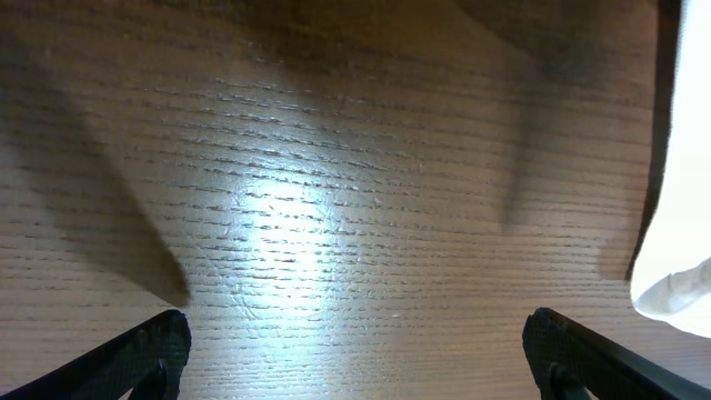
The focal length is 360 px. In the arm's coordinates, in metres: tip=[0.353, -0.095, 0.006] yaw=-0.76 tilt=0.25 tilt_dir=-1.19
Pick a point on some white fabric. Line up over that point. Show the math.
White fabric: pixel (672, 265)
Where the gripper would land: (342, 283)
Error right in the image ~ 0.132 m
Error up in the image ~ -0.017 m (measured in the arm's xy plane; from this camera angle, the point appears above the landing spot)
Image right, in the arm's axes = (cos(yaw), sin(yaw)) = (cos(-0.76), sin(-0.76)) = (0.725, -0.689)
Image up, in the arm's axes = (-sin(yaw), cos(yaw)) = (0.689, 0.725)
Move = error right * image right + error up * image up = 0.132 * (0.725, -0.689) + (-0.017) * (0.689, 0.725) = (0.084, -0.103) m
Goal = tip + move = (0.353, -0.095) + (0.084, -0.103) = (0.437, -0.198) m
Length of the move = sqrt(0.084**2 + (-0.103)**2) = 0.133 m
Lined up before the move (within 0.02 m)? 0.133 >= 0.02, so no
